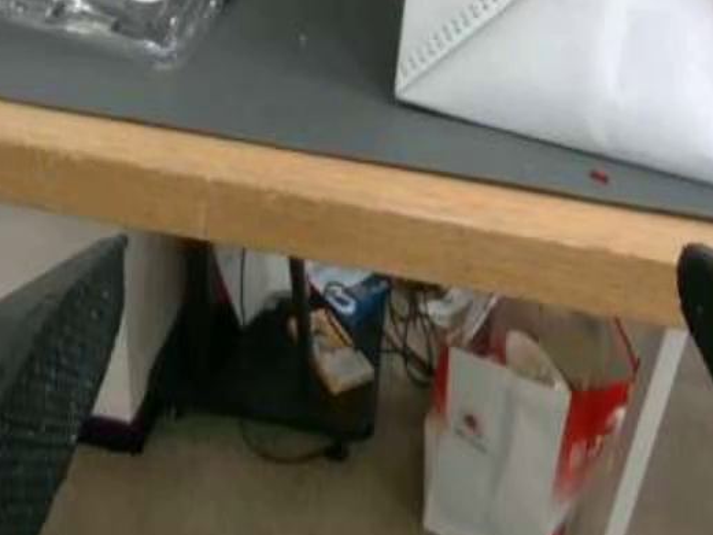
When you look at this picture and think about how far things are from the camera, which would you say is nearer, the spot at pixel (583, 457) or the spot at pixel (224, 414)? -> spot at pixel (583, 457)
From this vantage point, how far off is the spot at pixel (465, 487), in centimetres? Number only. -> 114.8
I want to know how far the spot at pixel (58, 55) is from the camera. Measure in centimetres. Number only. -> 32.2
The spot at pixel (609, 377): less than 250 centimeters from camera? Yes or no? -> yes
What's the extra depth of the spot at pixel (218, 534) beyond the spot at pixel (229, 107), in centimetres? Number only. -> 86.4
